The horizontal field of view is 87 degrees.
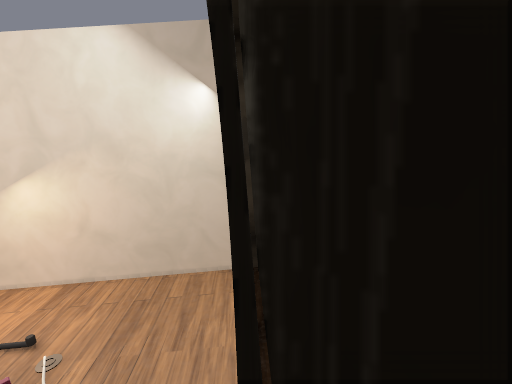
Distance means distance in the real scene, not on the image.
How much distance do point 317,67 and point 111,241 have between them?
2.983 metres

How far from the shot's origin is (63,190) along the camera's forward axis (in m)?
2.565

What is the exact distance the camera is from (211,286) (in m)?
2.518

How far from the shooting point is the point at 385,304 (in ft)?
0.334

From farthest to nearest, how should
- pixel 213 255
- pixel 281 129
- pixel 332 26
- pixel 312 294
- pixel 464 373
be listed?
1. pixel 213 255
2. pixel 281 129
3. pixel 312 294
4. pixel 332 26
5. pixel 464 373

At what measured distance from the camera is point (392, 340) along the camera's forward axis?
0.099 metres

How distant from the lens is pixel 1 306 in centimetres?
244.4

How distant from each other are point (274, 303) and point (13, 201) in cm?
299.5

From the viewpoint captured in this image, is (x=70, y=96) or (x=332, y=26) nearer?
(x=332, y=26)

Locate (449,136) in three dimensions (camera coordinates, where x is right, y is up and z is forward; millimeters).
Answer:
(46, 13, 64)

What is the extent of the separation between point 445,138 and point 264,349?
1.963 metres

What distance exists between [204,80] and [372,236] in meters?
2.581

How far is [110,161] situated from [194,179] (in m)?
0.792

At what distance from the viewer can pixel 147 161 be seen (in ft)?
8.356

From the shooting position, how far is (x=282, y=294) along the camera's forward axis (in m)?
0.488

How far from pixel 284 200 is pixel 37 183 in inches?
119.08

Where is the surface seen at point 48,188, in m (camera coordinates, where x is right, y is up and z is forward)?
(-1.964, 0.033, 2.554)

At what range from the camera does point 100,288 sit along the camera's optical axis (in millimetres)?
2627

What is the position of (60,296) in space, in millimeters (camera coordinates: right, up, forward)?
(-1838, -983, 2538)

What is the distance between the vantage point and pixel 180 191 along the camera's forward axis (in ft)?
8.599

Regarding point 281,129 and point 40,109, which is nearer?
point 281,129

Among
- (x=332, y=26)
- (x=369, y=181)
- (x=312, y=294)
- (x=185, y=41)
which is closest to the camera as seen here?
(x=369, y=181)

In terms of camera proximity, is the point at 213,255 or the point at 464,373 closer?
the point at 464,373
